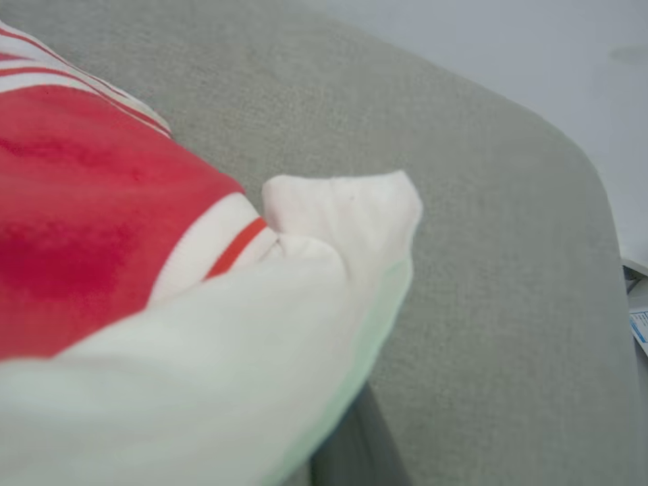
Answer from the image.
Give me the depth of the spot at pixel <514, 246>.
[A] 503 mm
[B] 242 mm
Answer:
B
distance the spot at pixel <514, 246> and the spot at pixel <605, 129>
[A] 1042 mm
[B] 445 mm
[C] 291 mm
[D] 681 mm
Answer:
B
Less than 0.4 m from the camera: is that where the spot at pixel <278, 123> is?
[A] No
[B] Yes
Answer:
B
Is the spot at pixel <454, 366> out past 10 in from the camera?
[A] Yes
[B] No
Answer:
B
